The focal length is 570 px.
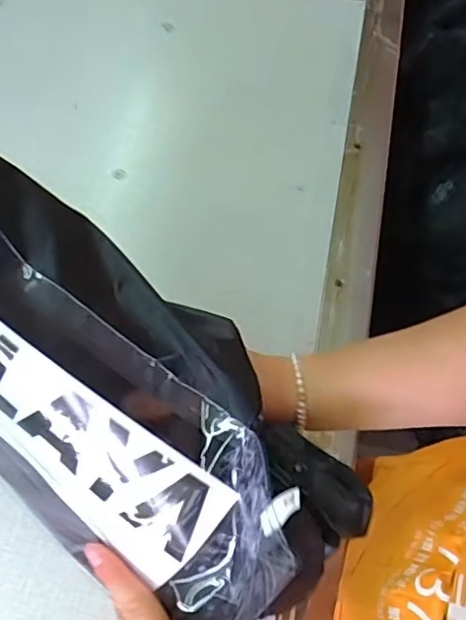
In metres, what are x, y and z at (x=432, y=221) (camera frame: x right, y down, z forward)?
(0.321, -0.135, 0.973)

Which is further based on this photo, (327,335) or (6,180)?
(327,335)

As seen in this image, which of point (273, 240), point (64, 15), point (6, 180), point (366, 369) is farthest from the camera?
point (64, 15)

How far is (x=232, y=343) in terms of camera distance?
0.307 m

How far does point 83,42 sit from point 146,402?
652mm

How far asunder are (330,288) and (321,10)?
423mm

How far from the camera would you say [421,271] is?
91.2 centimetres

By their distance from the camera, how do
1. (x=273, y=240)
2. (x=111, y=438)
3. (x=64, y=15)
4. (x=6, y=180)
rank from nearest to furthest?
(x=111, y=438), (x=6, y=180), (x=273, y=240), (x=64, y=15)

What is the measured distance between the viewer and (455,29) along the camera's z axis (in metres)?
1.050

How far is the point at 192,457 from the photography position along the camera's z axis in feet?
0.874

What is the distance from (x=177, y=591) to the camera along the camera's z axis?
0.276m

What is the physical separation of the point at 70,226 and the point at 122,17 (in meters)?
0.575

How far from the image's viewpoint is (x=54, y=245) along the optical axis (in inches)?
11.28

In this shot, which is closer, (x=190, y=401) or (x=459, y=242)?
(x=190, y=401)

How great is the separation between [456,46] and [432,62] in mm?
42

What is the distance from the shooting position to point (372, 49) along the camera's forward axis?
757 millimetres

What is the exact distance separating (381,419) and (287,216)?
324 mm

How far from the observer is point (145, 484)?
26.4 centimetres

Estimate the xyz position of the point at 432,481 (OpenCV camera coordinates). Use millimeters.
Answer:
(144, 126, 410)

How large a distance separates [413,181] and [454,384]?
2.448ft

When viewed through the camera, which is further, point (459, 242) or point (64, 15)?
point (459, 242)

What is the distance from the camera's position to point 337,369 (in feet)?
1.110

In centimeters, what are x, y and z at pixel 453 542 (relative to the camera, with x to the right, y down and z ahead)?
(13.3, 14.2, 33.9)
